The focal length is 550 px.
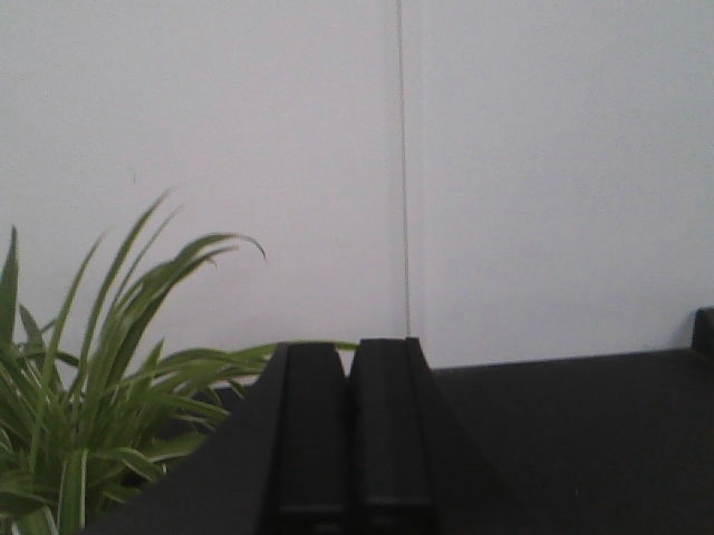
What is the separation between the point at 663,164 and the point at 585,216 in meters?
0.130

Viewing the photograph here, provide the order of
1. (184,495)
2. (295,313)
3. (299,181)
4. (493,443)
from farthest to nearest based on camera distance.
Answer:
(295,313) → (299,181) → (493,443) → (184,495)

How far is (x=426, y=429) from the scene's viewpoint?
0.088 meters

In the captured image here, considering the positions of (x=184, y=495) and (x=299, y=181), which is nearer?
(x=184, y=495)

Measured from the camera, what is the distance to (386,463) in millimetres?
81

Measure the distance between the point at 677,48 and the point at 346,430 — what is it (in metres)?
0.856

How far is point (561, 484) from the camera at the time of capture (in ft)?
1.993

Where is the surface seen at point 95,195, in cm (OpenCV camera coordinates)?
(-33.5, -6.7, 73.7)

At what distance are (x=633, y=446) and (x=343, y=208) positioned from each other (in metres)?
0.465

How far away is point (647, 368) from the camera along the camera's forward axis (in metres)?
0.827

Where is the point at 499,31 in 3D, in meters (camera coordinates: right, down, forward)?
(0.201, -0.282, 0.729)

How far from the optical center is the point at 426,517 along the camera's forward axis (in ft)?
0.236

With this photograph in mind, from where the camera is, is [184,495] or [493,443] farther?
[493,443]

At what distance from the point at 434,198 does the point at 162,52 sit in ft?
1.339

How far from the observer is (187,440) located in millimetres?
438

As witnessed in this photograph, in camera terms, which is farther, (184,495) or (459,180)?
(459,180)

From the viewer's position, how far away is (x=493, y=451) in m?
0.667

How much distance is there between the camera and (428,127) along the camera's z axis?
2.468ft

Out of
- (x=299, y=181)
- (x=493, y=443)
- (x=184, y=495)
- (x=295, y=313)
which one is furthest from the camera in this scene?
(x=295, y=313)

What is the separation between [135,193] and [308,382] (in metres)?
0.702

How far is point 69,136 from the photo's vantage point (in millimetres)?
716

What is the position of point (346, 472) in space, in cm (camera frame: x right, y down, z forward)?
(0.0, 3.3, 8.1)

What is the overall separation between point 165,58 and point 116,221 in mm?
226
